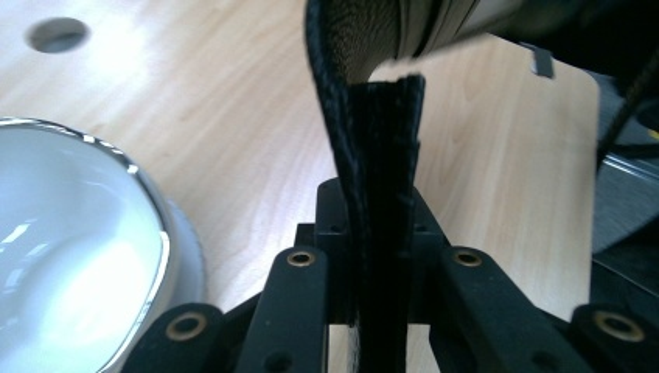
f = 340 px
In the depth comparison of the surface at <100, 132> and the surface at <359, 319>, the closer one is the surface at <359, 319>.
Of the surface at <153, 69> and the surface at <251, 347>, the one in front from the camera's view is the surface at <251, 347>.
Of the surface at <566, 111> and the surface at <115, 45>, the one nearer the lens is the surface at <566, 111>.
In this image, the depth of the surface at <73, 104> is roughly 399 mm.
As the crow flies, the surface at <153, 69> to the surface at <566, 111> is 482 mm.
